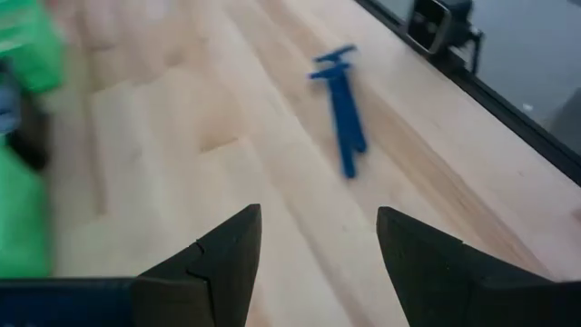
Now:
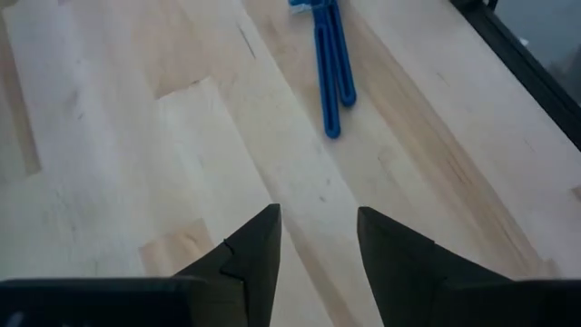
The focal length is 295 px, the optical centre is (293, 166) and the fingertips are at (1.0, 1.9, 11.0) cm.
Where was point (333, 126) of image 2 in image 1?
[349, 169]
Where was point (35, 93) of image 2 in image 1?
[109, 151]
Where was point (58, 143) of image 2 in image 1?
[123, 189]
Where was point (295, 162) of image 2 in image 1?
[318, 199]
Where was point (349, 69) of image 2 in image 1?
[361, 125]
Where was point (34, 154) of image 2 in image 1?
[103, 199]
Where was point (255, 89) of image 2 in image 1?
[282, 142]
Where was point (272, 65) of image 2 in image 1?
[296, 123]
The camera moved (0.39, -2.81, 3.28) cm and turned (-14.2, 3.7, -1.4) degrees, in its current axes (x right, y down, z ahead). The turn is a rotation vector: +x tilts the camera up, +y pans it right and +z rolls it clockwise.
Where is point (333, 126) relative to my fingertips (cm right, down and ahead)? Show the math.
Same point in image 1: (349, 169)
Lens distortion: small
Corrected for the turn = (349, 169) rotated by (14.2, -3.7, 1.4) degrees = (331, 96)
Shift in y = 96 - 126 = -30 px
Pixels from centre = 96 - 166 = -70 px
Depth = (focal length * move down - pixels from centre * move ahead) / shift = (295 * (-2.81) - (-70) * 3.28) / (-30) = (-828.95 - (-229.6)) / (-30) = -599.35 / (-30) = 20.0 cm
Right of the camera = (x - centre x) * depth / focal length = (333 - 293) * 20.0 / 295 = 2.7 cm
Down from the camera = (y - centre y) * depth / focal length = (126 - 166) * 20.0 / 295 = -2.7 cm
Offset = (right, down, depth) - fingertips = (2.7, -2.7, 20.0) - (1.0, 1.9, 11.0) = (1.7, -4.6, 9.0) cm
Would the fingertips close on that exact spot? no
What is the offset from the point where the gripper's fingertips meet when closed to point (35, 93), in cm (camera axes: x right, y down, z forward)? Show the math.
Same point in image 1: (109, 151)
Lens distortion: small
Corrected for the turn = (109, 151) rotated by (14.2, -3.7, 1.4) degrees = (73, 67)
Shift in x = 73 - 35 = 38 px
Pixels from centre = 73 - 293 = -220 px
Depth = (focal length * move right - pixels from centre * move ahead) / shift = (295 * 0.39 - (-220) * 3.28) / 38 = (115.05 - (-721.6)) / 38 = 836.65 / 38 = 22.0 cm
Right of the camera ≈ -19.5 cm
Down from the camera ≈ -5.5 cm
Offset = (right, down, depth) - fingertips = (-19.5, -5.5, 22.0) - (1.0, 1.9, 11.0) = (-20.5, -7.4, 11.0) cm
Would the fingertips close on that exact spot? no
